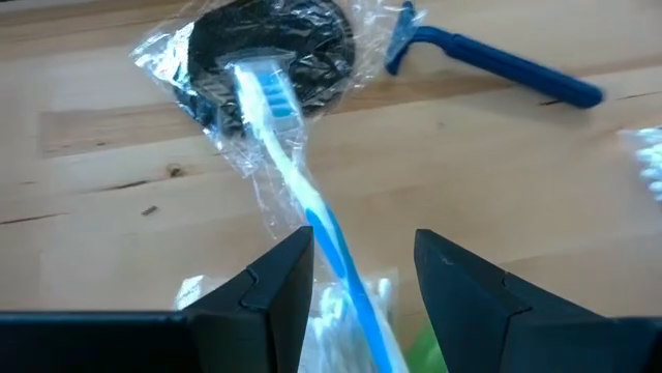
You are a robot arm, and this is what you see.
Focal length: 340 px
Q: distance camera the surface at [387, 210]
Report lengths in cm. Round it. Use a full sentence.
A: The surface at [387, 210] sits 16 centimeters from the camera.
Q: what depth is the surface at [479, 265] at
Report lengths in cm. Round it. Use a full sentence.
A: The surface at [479, 265] lies at roughly 8 centimeters from the camera.
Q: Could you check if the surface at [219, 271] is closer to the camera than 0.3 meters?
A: Yes.
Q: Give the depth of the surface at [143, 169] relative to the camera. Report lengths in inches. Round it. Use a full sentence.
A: The distance between the lens and the surface at [143, 169] is 6 inches.
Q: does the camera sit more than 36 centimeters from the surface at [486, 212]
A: No.
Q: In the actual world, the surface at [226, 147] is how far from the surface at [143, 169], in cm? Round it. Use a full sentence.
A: The distance of the surface at [226, 147] from the surface at [143, 169] is about 4 centimeters.
